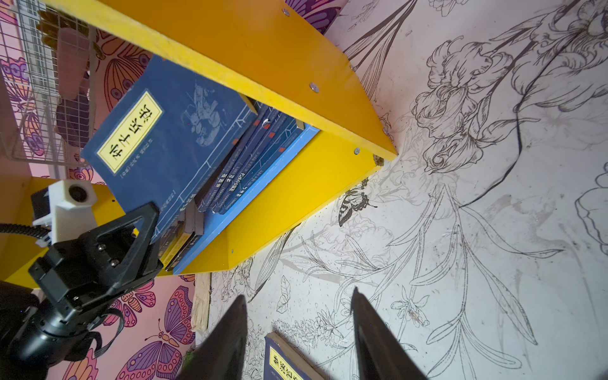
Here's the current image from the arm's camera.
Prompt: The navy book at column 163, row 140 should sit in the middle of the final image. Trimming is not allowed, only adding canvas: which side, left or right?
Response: left

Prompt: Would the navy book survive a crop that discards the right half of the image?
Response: yes

